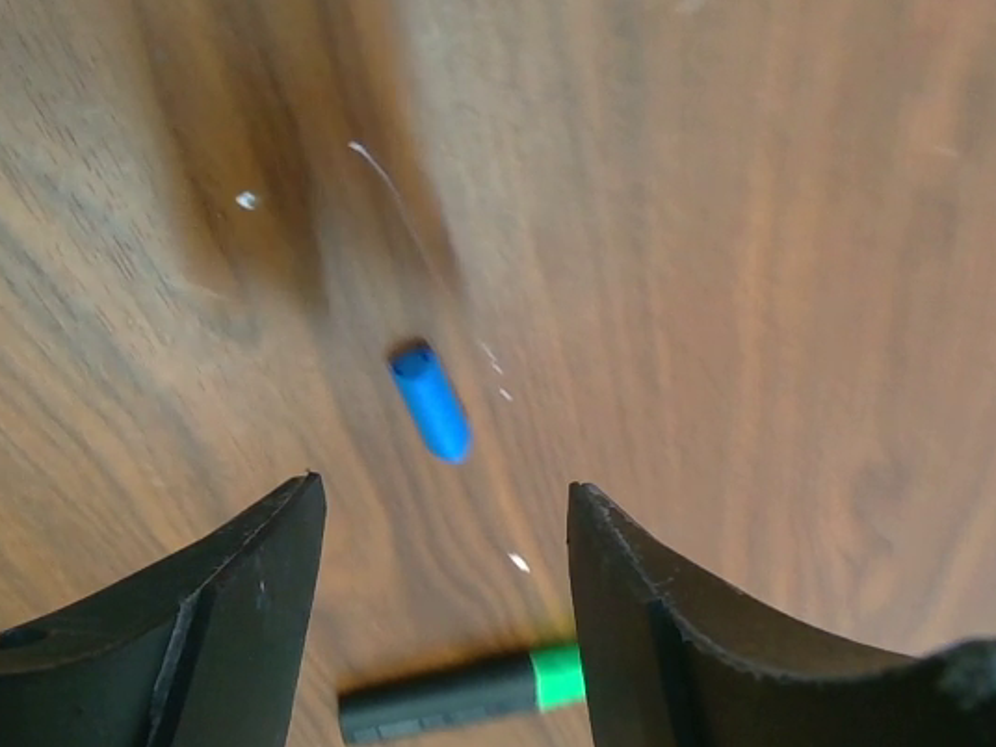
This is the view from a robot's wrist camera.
The span of the blue cap near (430,400) from edge to edge is 1.4 centimeters.
The blue cap near (430,400) sits 18.5 centimeters from the camera.
The length of the blue cap near (430,400) is about 3.7 centimeters.
